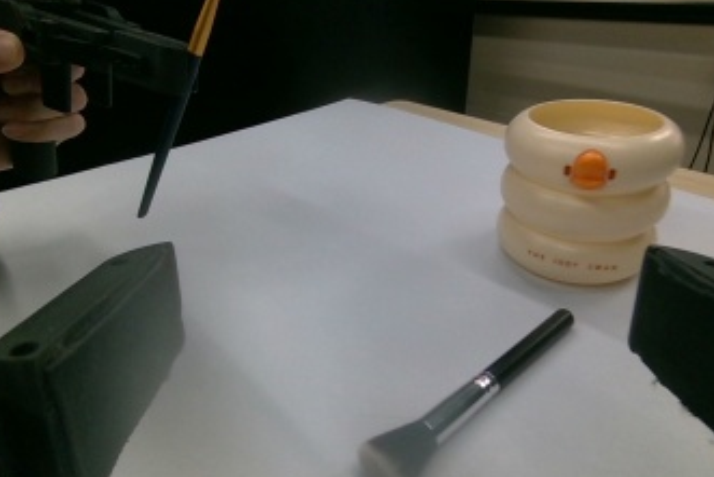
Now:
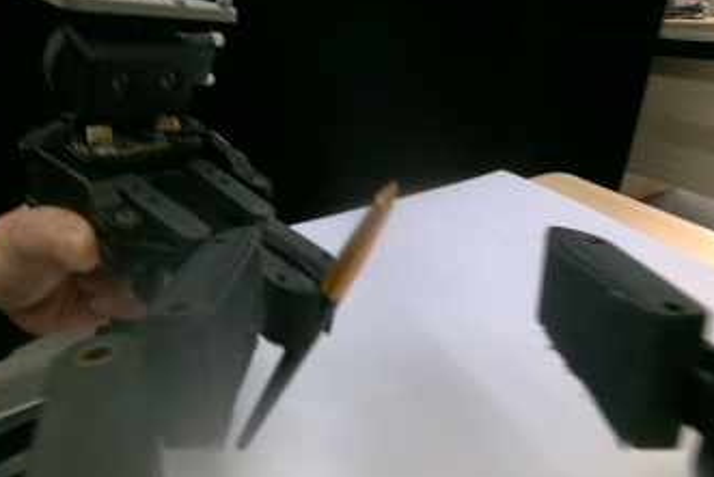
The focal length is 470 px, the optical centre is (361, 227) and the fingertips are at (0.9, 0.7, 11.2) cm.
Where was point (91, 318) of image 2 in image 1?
out of view
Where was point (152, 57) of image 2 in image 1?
out of view
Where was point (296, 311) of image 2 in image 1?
[176, 60]
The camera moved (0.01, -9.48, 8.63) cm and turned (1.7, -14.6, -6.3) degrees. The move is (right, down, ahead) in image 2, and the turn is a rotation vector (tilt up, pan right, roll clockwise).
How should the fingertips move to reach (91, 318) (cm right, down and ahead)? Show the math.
Match in image 1: out of view, so can't triangulate
Depth ≈ 22.8 cm
Right of the camera = (x - centre x) × depth / focal length = (91 - 361) × 22.8 / 470 = -13.1 cm
Down from the camera = (y - centre y) × depth / focal length = (318 - 227) × 22.8 / 470 = 4.4 cm
Offset = (right, down, depth) - fingertips = (-13.1, 4.4, 22.8) - (0.9, 0.7, 11.2) = (-14.0, 3.7, 11.6) cm
If I closed now, would that point be between the fingertips? no
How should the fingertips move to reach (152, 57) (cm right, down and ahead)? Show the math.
Match in image 1: out of view, so can't triangulate
Depth ≈ 17.2 cm
Right of the camera = (x - centre x) × depth / focal length = (152 - 361) × 17.2 / 470 = -7.6 cm
Down from the camera = (y - centre y) × depth / focal length = (57 - 227) × 17.2 / 470 = -6.2 cm
Offset = (right, down, depth) - fingertips = (-7.6, -6.2, 17.2) - (0.9, 0.7, 11.2) = (-8.5, -6.9, 6.0) cm
If I closed now, would that point be between the fingertips? no
